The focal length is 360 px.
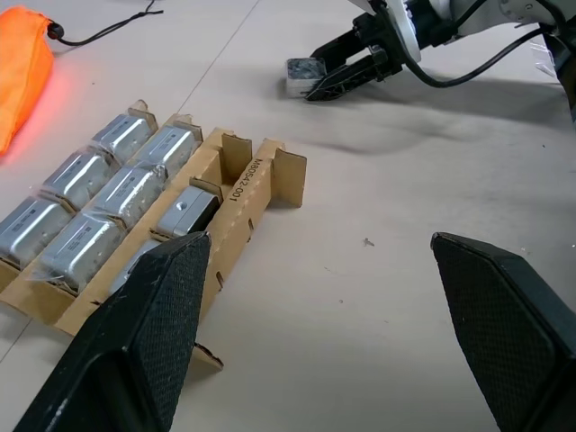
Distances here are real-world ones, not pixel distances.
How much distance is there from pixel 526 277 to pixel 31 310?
24.2 cm

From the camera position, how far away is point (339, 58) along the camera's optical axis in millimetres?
369

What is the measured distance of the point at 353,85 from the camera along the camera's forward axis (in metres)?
0.350

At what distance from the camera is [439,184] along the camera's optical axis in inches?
11.71

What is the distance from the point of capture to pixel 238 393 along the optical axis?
202 mm

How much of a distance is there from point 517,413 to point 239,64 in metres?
0.423

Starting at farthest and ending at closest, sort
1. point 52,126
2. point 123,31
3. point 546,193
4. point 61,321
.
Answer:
point 123,31
point 52,126
point 546,193
point 61,321

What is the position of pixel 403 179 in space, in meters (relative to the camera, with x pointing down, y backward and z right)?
(-0.032, -0.301, 0.098)

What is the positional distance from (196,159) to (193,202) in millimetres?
52

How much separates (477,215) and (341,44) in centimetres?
21.8

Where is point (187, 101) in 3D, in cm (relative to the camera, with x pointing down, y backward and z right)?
(-12.3, -37.4, -10.6)

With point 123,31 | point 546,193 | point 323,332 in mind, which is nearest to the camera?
point 323,332

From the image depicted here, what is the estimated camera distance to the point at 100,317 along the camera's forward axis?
0.206 feet

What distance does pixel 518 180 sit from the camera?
30.1 centimetres

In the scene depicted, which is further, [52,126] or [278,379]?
[52,126]

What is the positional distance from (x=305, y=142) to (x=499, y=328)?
0.276m

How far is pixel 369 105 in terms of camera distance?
36.0 cm

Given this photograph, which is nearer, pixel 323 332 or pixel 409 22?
pixel 323 332

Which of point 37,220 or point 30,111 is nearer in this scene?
point 37,220

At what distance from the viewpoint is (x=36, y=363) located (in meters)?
0.213

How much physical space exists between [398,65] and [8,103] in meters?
0.366

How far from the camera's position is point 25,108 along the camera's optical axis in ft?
1.117

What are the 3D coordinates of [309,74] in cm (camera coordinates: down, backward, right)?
(-14.6, -35.8, 2.1)
